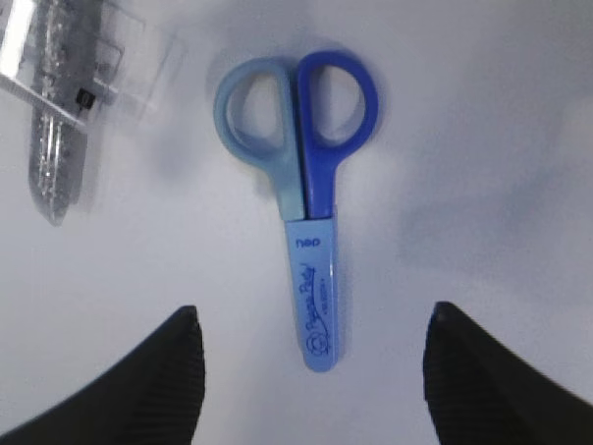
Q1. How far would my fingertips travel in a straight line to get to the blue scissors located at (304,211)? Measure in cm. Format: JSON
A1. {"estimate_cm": 5.7}

